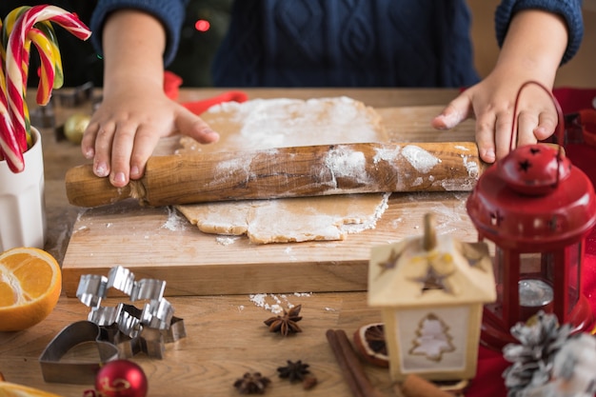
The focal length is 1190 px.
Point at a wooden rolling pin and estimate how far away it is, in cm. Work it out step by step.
Pixel: (288, 173)
Edge pixels: (66, 185), (480, 162)
Apparent span = √((480 − 66)² + (185 − 162)²) = 415 px
True span ≈ 37.4 cm
Depth = focal length × true span ÷ apparent span = 1190 × 37.4 ÷ 415 = 107.2 cm
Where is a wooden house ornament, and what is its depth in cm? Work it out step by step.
Pixel: (431, 304)
Edge pixels: (427, 214), (437, 380)
Apparent span = √((437 − 427)² + (380 − 214)²) = 166 px
True span ≈ 11.8 cm
Depth = focal length × true span ÷ apparent span = 1190 × 11.8 ÷ 166 = 84.6 cm
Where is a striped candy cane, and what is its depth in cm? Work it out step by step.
Pixel: (22, 60)
Edge pixels: (5, 153), (50, 7)
Apparent span = √((50 − 5)² + (153 − 7)²) = 153 px
True span ≈ 12.9 cm
Depth = focal length × true span ÷ apparent span = 1190 × 12.9 ÷ 153 = 100.3 cm
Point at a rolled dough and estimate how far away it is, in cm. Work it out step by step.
Pixel: (288, 133)
Edge pixels: (176, 206), (387, 139)
Apparent span = √((387 − 176)² + (206 − 139)²) = 221 px
True span ≈ 22.0 cm
Depth = focal length × true span ÷ apparent span = 1190 × 22.0 ÷ 221 = 118.5 cm
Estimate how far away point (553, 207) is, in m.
0.849
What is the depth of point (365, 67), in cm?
145.8
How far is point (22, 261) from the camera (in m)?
0.982
